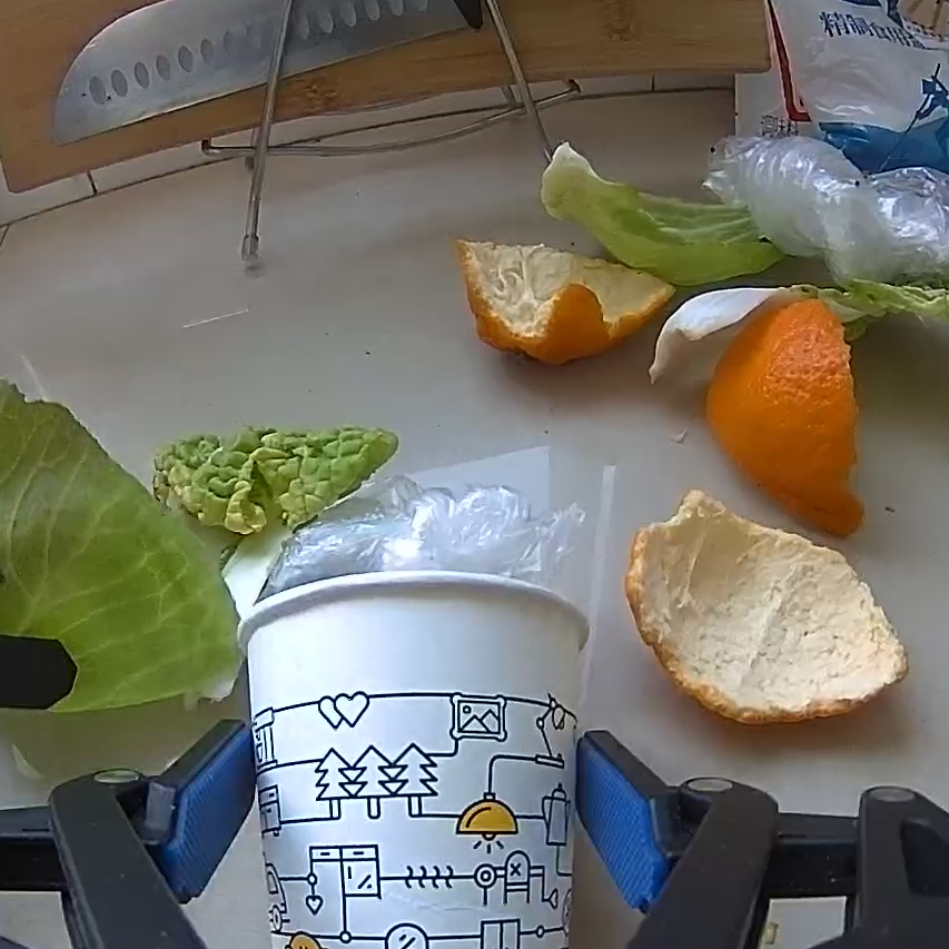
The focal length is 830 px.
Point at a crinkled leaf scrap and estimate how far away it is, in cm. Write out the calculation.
Pixel: (267, 466)
Endpoints: (275, 428), (275, 530)
Apparent size = 530 - 428 = 102 px
Actual size ≈ 2.8 cm
Distance from the camera = focal length · actual size / apparent size = 830 · 2.8 / 102 = 22.8 cm
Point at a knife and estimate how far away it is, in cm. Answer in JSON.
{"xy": [312, 20], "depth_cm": 28.6}
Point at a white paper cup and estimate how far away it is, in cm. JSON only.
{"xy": [412, 789], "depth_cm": 11.2}
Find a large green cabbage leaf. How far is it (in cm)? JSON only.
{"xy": [56, 566], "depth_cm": 18.6}
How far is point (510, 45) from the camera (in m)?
0.299
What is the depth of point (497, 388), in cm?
27.5
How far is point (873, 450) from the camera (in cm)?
24.3
